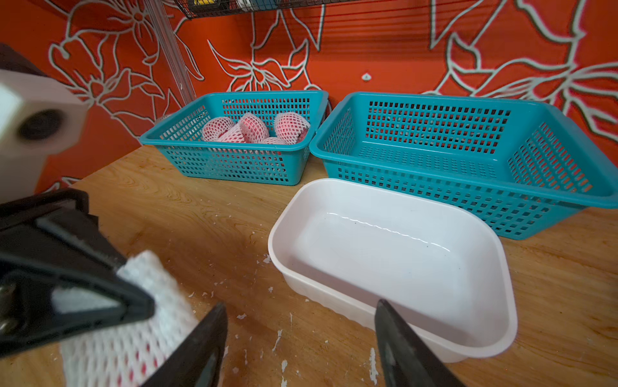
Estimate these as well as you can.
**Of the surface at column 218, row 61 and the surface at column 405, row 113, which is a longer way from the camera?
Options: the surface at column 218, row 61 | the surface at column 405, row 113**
the surface at column 218, row 61

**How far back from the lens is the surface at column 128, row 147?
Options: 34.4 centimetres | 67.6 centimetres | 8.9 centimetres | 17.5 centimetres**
67.6 centimetres

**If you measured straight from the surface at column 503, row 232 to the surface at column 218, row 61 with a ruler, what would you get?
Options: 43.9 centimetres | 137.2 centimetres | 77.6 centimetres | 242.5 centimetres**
77.6 centimetres

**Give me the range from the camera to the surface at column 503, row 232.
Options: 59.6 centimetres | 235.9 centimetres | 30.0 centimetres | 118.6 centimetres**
30.0 centimetres

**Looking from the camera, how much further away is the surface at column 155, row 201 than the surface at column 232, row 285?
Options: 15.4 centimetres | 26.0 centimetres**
15.4 centimetres

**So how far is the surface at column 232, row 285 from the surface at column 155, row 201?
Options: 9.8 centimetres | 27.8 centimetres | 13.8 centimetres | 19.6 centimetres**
27.8 centimetres

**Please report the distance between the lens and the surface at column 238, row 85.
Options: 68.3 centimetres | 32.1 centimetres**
68.3 centimetres

